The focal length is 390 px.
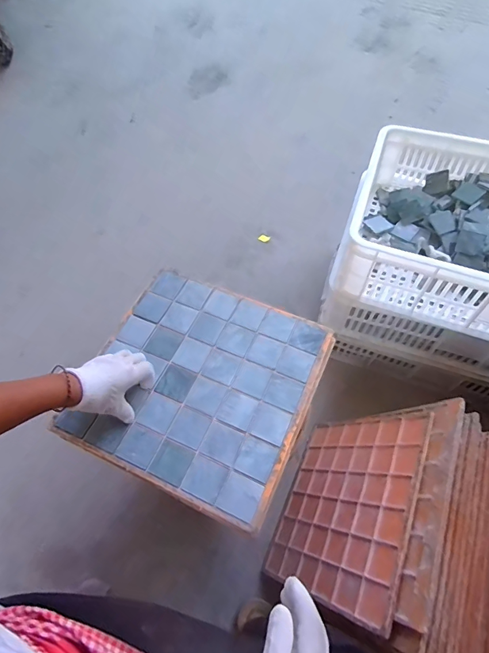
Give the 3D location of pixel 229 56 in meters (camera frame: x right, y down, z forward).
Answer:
(-0.064, -1.128, 1.637)

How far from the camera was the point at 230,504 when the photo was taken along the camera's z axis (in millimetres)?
507

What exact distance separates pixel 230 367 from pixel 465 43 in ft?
6.712

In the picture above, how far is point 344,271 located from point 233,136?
981mm

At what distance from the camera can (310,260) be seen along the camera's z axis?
120.8 cm

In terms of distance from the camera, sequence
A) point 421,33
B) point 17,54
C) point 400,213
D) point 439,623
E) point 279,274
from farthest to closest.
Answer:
point 421,33 > point 17,54 > point 279,274 > point 400,213 > point 439,623

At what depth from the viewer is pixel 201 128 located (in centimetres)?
147.1

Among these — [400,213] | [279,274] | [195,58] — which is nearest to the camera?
[400,213]

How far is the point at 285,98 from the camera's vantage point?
1553mm

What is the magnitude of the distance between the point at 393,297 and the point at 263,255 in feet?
1.796

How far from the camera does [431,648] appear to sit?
459 mm

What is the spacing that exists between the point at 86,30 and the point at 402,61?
1320mm

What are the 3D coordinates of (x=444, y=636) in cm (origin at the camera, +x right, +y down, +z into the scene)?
(23.8, 36.7, 46.5)

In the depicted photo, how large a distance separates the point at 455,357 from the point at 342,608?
1.762 feet

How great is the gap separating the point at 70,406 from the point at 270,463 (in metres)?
0.268

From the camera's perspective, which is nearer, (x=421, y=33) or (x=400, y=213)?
(x=400, y=213)

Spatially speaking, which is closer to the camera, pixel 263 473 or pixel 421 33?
pixel 263 473

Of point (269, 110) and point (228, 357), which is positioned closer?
point (228, 357)

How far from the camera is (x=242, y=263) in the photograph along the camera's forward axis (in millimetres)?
1203

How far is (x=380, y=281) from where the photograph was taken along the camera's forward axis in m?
0.741

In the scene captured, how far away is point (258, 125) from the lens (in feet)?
4.873

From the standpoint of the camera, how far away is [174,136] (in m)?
1.447

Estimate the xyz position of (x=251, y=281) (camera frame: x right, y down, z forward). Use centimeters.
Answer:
(2.0, -13.5, 117.1)
